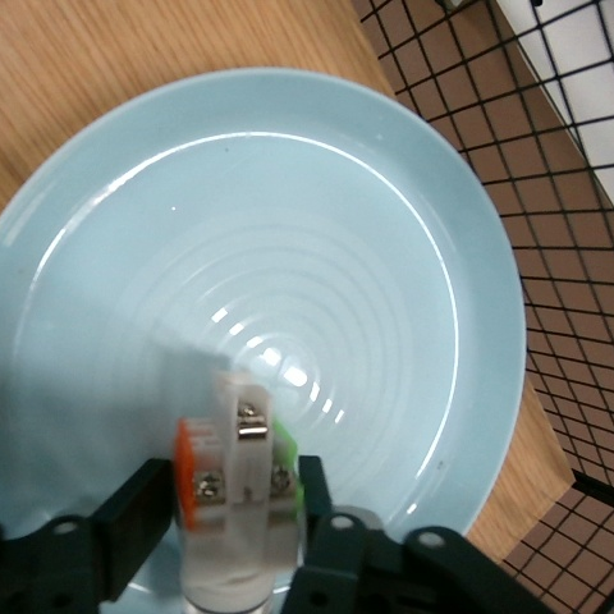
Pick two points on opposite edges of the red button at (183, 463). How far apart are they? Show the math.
True size ~ 2.9 cm
Endpoints: (182, 418), (186, 527)
Apparent size = sqrt((186 - 182)**2 + (527 - 418)**2) = 109 px
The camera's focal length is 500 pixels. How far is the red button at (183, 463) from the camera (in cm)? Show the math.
Depth = focal length * true size / apparent size = 500 * 2.9 / 109 = 13.3 cm
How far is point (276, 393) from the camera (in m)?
0.157
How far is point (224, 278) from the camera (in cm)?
15.0
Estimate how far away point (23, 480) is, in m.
0.136
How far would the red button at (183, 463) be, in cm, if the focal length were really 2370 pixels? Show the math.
Depth = focal length * true size / apparent size = 2370 * 2.9 / 109 = 63.1 cm
